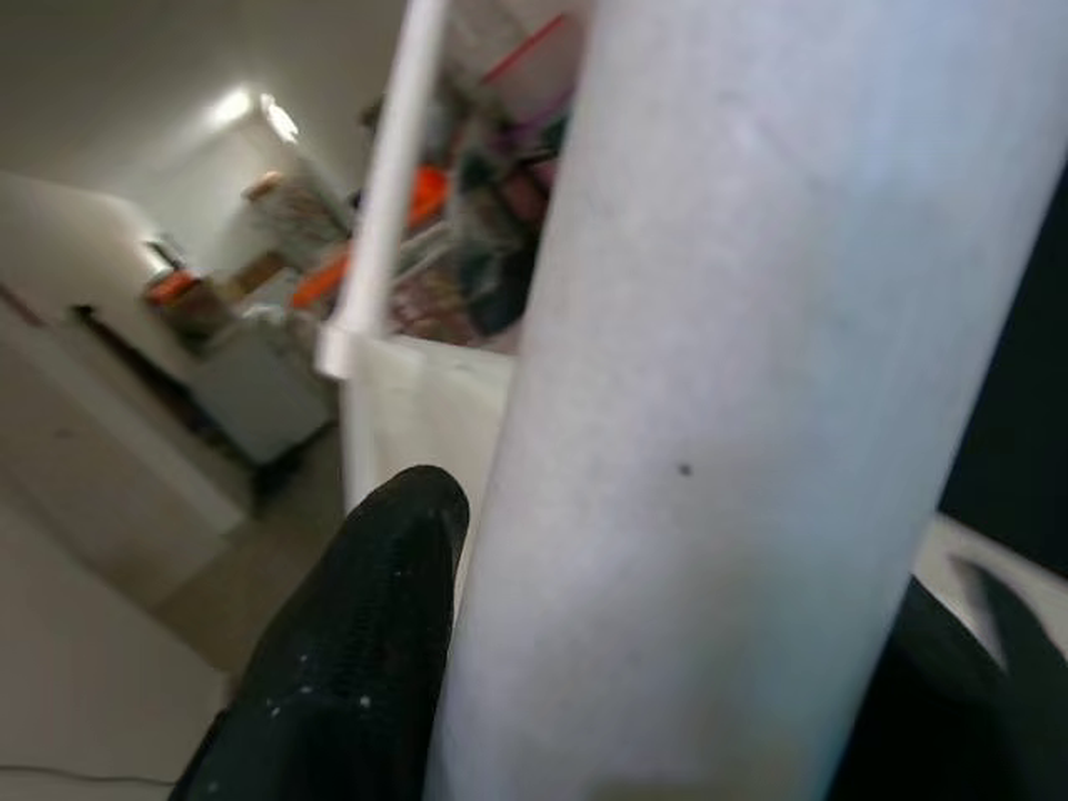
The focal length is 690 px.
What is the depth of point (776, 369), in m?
0.053
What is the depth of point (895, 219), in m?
0.052
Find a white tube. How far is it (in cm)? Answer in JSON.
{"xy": [803, 192], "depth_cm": 5.2}
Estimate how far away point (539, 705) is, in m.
0.060
